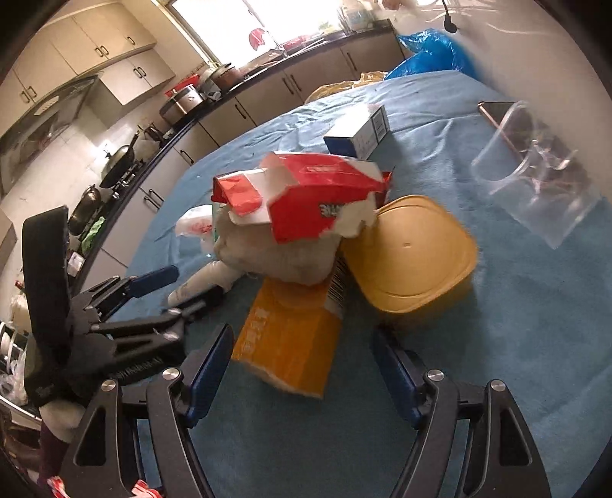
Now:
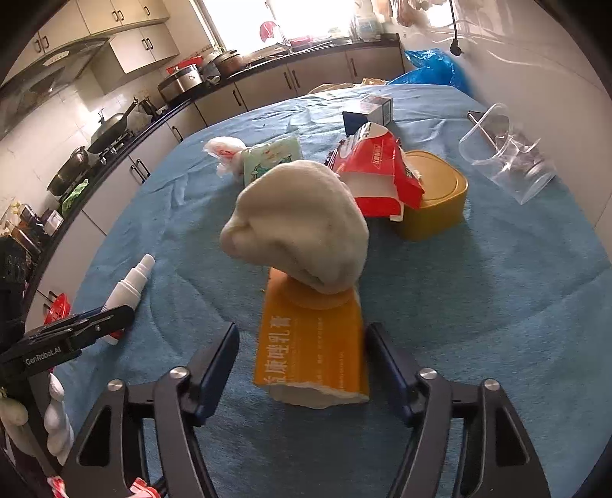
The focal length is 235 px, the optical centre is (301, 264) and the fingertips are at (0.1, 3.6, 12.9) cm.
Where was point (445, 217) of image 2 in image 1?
[447, 301]
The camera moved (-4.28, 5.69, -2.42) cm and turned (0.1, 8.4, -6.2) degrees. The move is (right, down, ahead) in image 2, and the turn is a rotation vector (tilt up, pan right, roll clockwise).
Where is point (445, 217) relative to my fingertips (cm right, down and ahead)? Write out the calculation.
Same point in image 1: (447, 301)
Lens distortion: too large to triangulate
Depth by eye ≈ 13.4 cm
Right of the camera ≈ 9.6 cm
Down from the camera ≈ -3.2 cm
Offset = (right, down, depth) - fingertips = (9.6, -3.2, 13.4) - (0.1, 3.6, 12.9) = (9.5, -6.8, 0.5) cm
If I closed now, would that point be between the fingertips? no
